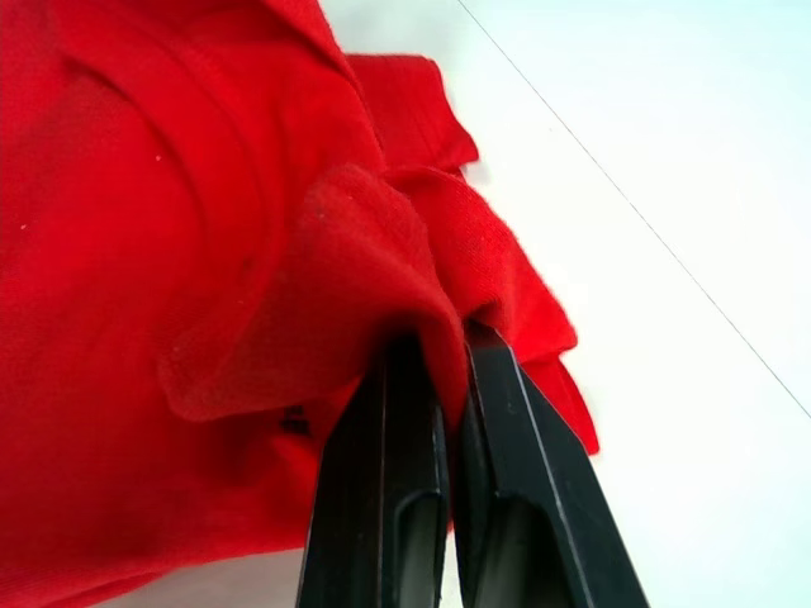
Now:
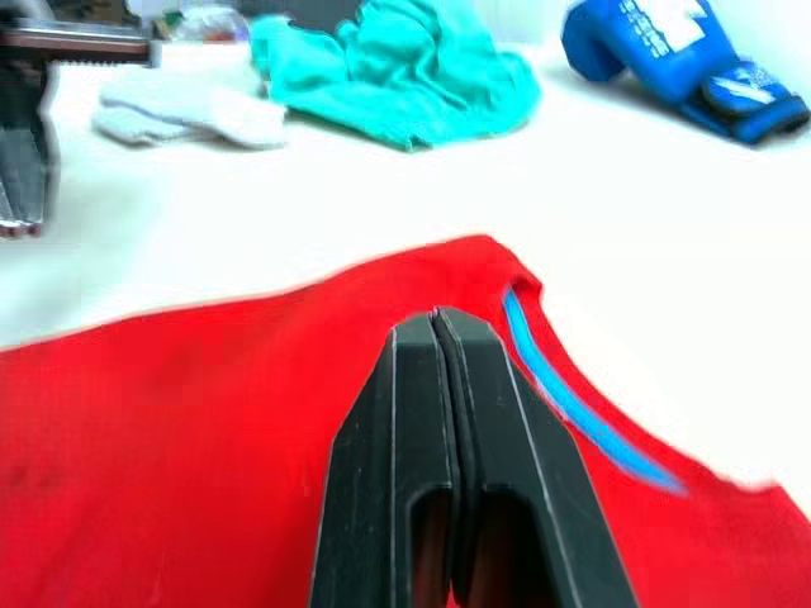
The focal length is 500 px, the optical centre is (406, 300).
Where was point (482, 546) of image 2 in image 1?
on the gripper
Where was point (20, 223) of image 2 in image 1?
out of view
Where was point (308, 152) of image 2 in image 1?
out of view
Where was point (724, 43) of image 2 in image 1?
out of view
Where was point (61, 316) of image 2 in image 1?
out of view
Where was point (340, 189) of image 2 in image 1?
out of view
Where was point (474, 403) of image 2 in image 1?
on the gripper
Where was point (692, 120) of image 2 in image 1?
out of view
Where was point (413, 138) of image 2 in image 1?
out of view
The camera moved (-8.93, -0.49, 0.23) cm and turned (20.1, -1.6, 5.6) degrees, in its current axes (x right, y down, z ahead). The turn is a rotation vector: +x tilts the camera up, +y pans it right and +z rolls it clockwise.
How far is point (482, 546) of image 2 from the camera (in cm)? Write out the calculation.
In image 1: it moves with the camera, so can't triangulate
Estimated depth ≈ 6.0 cm
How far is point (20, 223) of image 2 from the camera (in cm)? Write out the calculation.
In image 1: out of view, so can't triangulate
Estimated depth ≈ 14.1 cm
